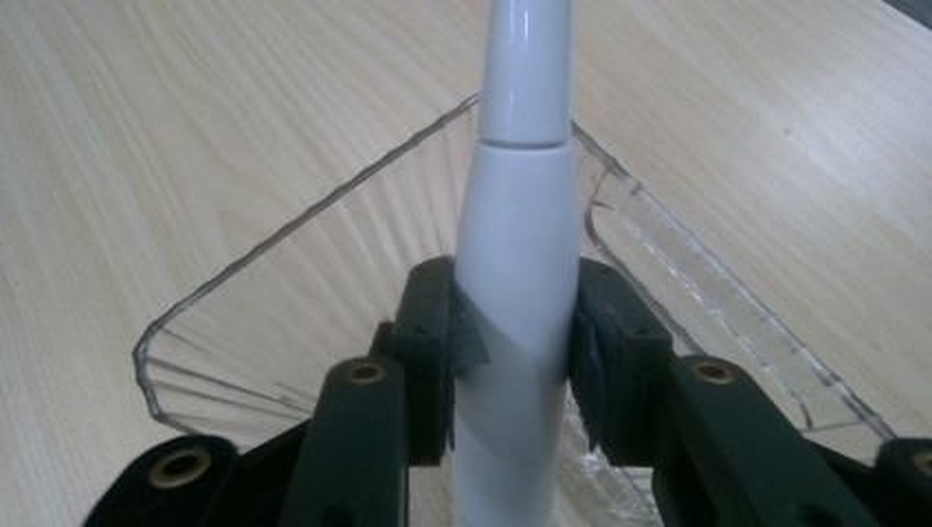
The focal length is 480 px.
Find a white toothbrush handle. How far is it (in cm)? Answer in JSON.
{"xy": [517, 240], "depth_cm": 8.2}
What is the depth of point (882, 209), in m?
0.211
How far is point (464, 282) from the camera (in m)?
0.089
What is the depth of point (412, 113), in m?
0.239
